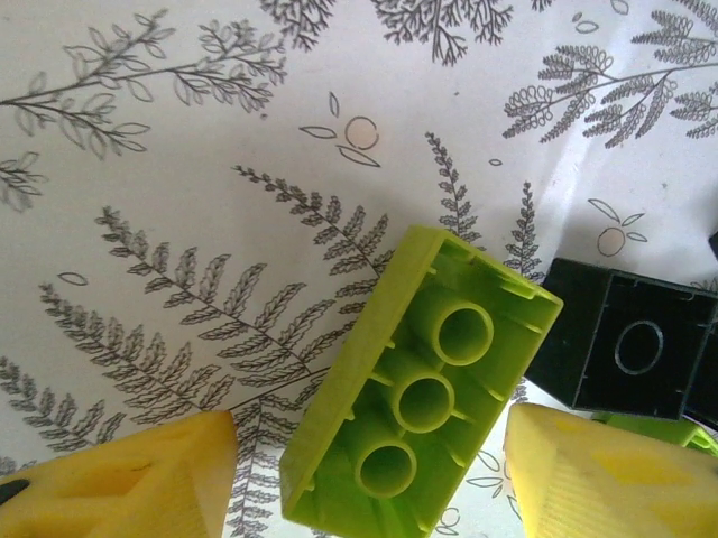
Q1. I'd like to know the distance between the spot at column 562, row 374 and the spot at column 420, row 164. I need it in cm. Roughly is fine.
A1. From the spot at column 562, row 374 to the spot at column 420, row 164 it is 6 cm.

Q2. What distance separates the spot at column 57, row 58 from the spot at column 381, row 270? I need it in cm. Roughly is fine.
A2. The distance of the spot at column 57, row 58 from the spot at column 381, row 270 is about 8 cm.

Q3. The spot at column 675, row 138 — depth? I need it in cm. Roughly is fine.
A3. From the viewpoint of this photo, the spot at column 675, row 138 is 12 cm away.

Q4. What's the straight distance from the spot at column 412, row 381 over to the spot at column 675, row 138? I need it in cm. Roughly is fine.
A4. Going straight from the spot at column 412, row 381 to the spot at column 675, row 138 covers 10 cm.

